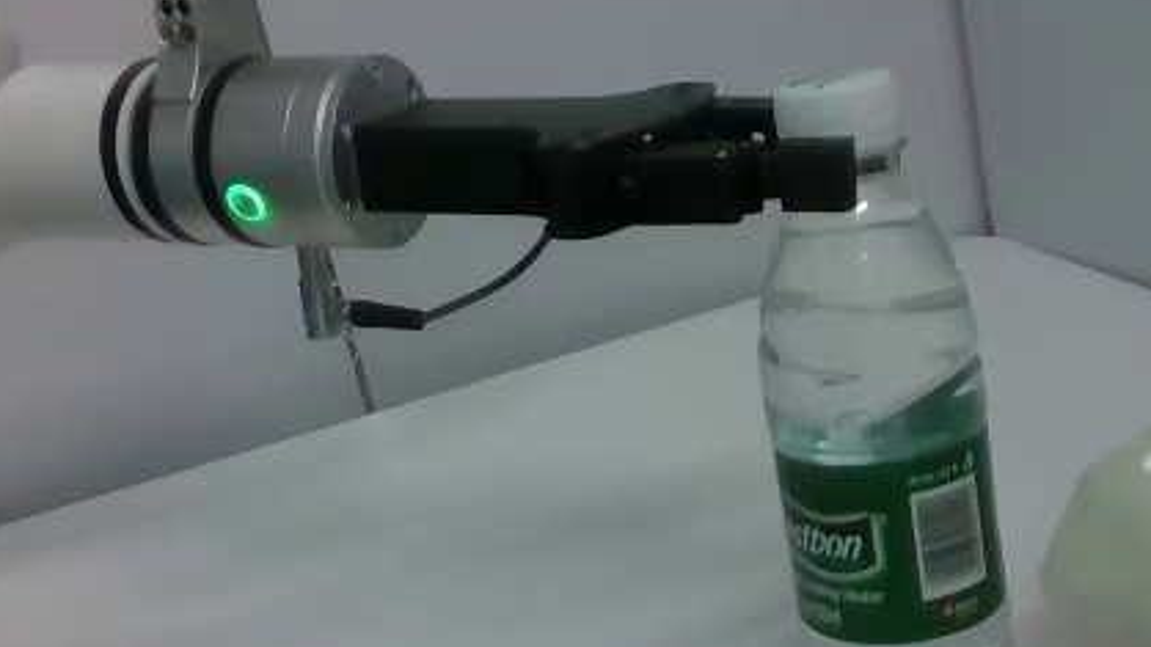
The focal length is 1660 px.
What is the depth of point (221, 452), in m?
0.862
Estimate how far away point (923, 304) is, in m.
0.441
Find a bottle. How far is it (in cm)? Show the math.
Location: (871, 329)
Endpoints: (770, 423), (983, 395)
Apparent size = sqrt((983 - 770)**2 + (423 - 395)**2) = 215 px
True size ~ 5.8 cm
Distance from the camera = focal length * true size / apparent size = 1660 * 5.8 / 215 = 44.8 cm
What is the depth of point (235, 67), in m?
0.494
